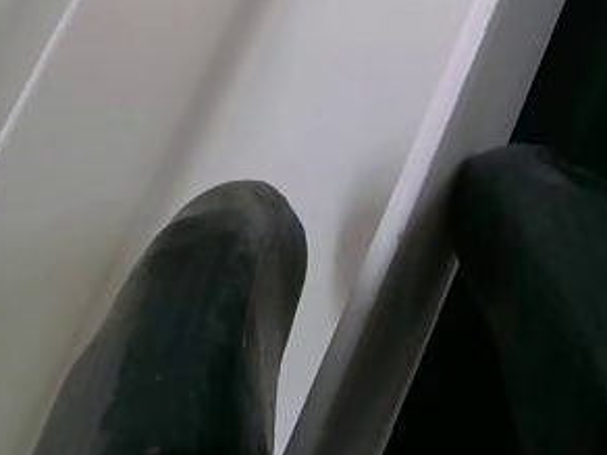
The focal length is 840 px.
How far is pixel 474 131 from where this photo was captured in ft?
0.320

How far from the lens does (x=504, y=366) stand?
0.258 ft

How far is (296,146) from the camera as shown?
15.1 cm

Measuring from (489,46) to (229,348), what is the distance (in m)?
0.047

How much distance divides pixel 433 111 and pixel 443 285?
0.080 ft

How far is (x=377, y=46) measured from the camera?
0.151 m

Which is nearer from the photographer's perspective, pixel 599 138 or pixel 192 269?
pixel 192 269

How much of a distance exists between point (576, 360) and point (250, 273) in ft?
0.091

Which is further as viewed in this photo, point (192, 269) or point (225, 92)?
point (225, 92)

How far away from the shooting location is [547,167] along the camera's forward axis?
0.276 ft

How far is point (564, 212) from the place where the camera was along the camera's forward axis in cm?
7.5

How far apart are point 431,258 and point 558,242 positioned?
2.5cm

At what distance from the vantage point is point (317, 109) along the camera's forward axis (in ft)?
0.500

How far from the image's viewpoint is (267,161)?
152 millimetres

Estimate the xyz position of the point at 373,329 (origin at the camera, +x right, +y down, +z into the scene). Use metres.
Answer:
(0.007, 0.010, 0.090)

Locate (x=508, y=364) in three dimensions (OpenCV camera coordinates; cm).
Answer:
(1.8, 1.2, 7.7)

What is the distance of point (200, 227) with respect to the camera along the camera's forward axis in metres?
0.080

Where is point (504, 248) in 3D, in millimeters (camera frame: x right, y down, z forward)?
(18, 2, 77)

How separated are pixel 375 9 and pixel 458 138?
0.069m

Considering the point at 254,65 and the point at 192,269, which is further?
the point at 254,65

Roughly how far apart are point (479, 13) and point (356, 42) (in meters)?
0.066
